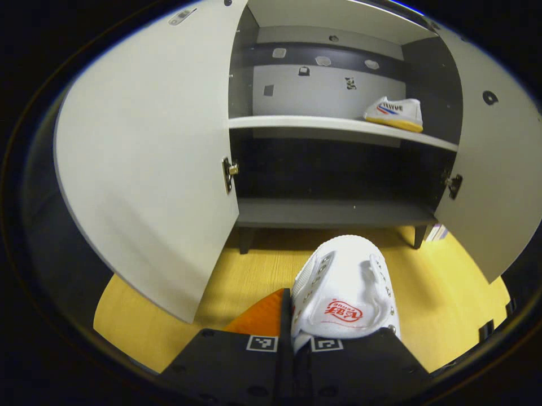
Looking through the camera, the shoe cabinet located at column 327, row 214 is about 35.7 cm away.
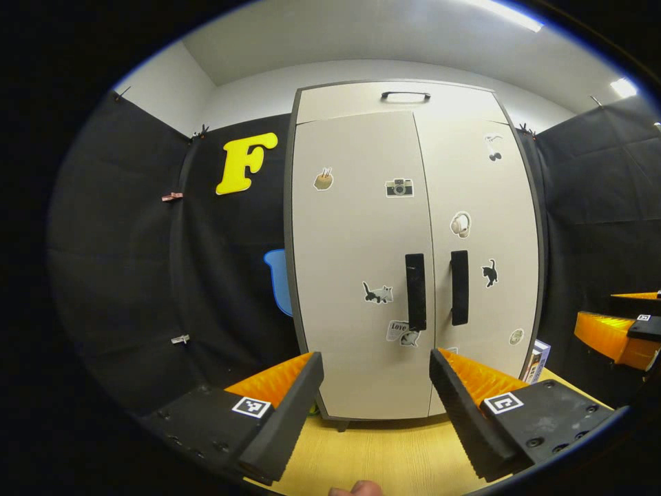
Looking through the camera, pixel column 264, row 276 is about 86.3 cm away.
